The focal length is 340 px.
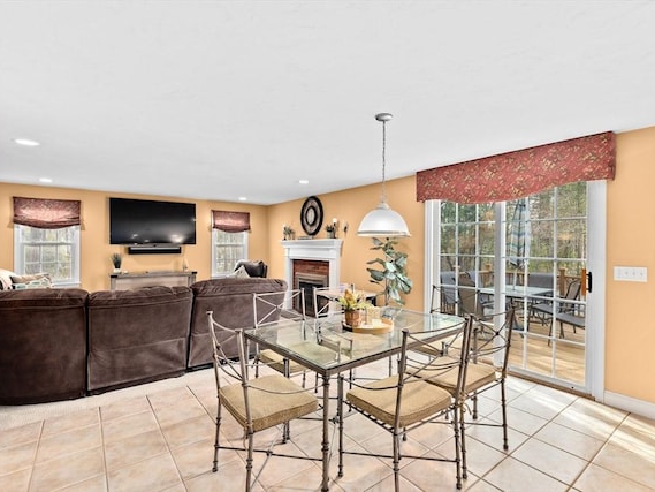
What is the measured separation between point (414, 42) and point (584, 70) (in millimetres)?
1043

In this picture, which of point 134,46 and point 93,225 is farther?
point 93,225

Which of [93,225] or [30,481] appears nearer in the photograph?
[30,481]

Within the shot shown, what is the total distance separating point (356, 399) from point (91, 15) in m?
2.31

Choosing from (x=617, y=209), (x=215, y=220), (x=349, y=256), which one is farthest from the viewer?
(x=215, y=220)

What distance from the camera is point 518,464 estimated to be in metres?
2.13

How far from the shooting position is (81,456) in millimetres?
2275

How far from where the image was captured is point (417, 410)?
189 centimetres

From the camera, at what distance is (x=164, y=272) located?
271 inches

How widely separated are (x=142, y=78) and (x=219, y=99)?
1.55 feet

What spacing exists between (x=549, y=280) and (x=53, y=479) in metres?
4.18

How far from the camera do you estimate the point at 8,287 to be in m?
4.58

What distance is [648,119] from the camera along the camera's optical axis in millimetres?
2563

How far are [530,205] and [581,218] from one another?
495mm

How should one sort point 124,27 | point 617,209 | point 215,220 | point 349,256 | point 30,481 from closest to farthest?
point 124,27 → point 30,481 → point 617,209 → point 349,256 → point 215,220

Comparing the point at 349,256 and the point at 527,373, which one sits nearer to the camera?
the point at 527,373

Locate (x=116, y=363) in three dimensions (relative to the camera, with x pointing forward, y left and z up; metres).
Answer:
(3.23, 1.95, -1.09)

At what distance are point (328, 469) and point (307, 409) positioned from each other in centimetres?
41

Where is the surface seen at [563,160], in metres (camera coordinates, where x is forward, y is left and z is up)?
(3.10, -2.19, 0.79)

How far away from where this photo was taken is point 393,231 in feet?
9.16

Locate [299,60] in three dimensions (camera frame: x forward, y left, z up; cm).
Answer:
(185, 15, 100)

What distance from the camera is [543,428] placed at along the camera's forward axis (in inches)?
101

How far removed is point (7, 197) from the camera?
18.7 feet
